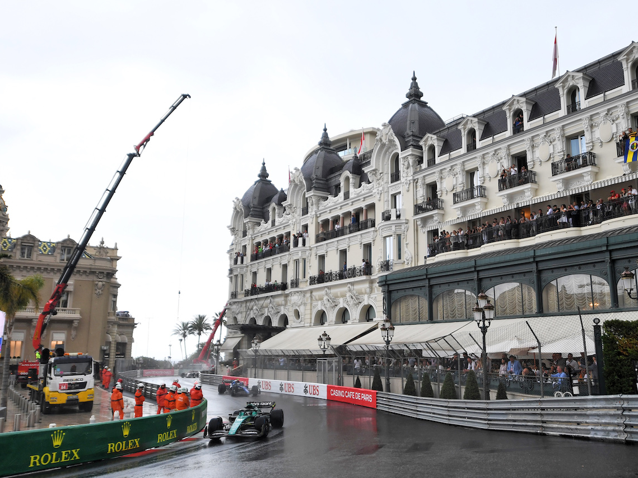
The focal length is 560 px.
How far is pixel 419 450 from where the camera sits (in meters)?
14.2

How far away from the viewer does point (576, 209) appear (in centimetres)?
2604

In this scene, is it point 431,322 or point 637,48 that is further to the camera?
point 431,322

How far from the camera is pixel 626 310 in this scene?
22.1 meters

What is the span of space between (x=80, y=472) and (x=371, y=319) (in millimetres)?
28401

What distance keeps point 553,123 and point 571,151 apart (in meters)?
1.72

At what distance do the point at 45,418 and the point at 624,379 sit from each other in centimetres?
2134

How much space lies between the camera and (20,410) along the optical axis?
988 inches

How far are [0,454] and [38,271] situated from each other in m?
50.1

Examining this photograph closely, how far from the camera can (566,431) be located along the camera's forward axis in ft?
49.9

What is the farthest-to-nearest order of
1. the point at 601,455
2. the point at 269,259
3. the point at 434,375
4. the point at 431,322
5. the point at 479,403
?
the point at 269,259
the point at 431,322
the point at 434,375
the point at 479,403
the point at 601,455

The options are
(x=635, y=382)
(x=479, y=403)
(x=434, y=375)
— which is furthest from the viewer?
(x=434, y=375)

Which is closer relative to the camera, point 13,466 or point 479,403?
point 13,466

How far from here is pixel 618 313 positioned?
22.3 m

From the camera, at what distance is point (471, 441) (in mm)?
15456

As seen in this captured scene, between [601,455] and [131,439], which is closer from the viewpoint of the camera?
[601,455]

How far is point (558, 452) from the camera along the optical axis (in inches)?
506

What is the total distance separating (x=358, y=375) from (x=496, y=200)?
41.0ft

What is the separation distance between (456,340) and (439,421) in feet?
17.7

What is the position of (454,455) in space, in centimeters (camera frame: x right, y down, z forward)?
(320, 512, 1316)

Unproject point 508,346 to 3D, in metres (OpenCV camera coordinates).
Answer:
(7.95, 4.51, 23.30)

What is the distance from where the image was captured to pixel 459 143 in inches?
1380

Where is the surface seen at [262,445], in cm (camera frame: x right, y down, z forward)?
(-163, 596, 1629)
